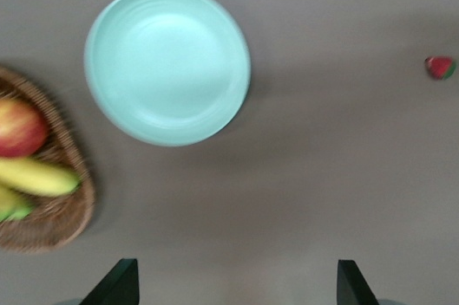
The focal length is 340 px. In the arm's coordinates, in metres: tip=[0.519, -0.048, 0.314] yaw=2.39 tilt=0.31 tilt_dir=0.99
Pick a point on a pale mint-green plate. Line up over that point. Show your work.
Pale mint-green plate: pixel (167, 60)
Where the gripper would land: (239, 101)
Offset right in the image ≈ -0.090 m
Offset up in the image ≈ 0.053 m
Image right, in the arm's axes = (cos(yaw), sin(yaw)) = (cos(2.39), sin(2.39)) = (-0.731, 0.683)
Image up, in the arm's axes = (-sin(yaw), cos(yaw)) = (-0.683, -0.731)
Move = offset right × image right + offset up × image up = -0.090 × (-0.731, 0.683) + 0.053 × (-0.683, -0.731) = (0.030, -0.100) m
Goal = tip + move = (0.519, -0.048) + (0.030, -0.100) = (0.549, -0.148) m
Distance to move = √(0.030² + (-0.100)²) = 0.104 m
Lined up already (within 0.02 m)? 0.104 ≥ 0.02, so no
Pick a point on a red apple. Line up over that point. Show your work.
Red apple: pixel (13, 126)
Where the gripper would land: (239, 101)
Offset right in the image ≈ -0.263 m
Offset up in the image ≈ -0.009 m
Image right, in the arm's axes = (cos(yaw), sin(yaw)) = (cos(2.39), sin(2.39)) = (-0.731, 0.683)
Image up, in the arm's axes = (-sin(yaw), cos(yaw)) = (-0.683, -0.731)
Move = offset right × image right + offset up × image up = -0.263 × (-0.731, 0.683) + (-0.009) × (-0.683, -0.731) = (0.198, -0.173) m
Goal = tip + move = (0.519, -0.048) + (0.198, -0.173) = (0.717, -0.221) m
Distance to move = √(0.198² + (-0.173)²) = 0.263 m
Lined up already (within 0.02 m)? 0.263 ≥ 0.02, so no
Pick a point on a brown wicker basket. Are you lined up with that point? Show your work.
Brown wicker basket: pixel (58, 218)
Where the gripper would land: (239, 101)
Offset right in the image ≈ -0.277 m
Offset up in the image ≈ -0.172 m
Image right, in the arm's axes = (cos(yaw), sin(yaw)) = (cos(2.39), sin(2.39)) = (-0.731, 0.683)
Image up, in the arm's axes = (-sin(yaw), cos(yaw)) = (-0.683, -0.731)
Move = offset right × image right + offset up × image up = -0.277 × (-0.731, 0.683) + (-0.172) × (-0.683, -0.731) = (0.320, -0.063) m
Goal = tip + move = (0.519, -0.048) + (0.320, -0.063) = (0.839, -0.111) m
Distance to move = √(0.320² + (-0.063)²) = 0.326 m
Lined up (within 0.02 m)? 0.326 ≥ 0.02, so no
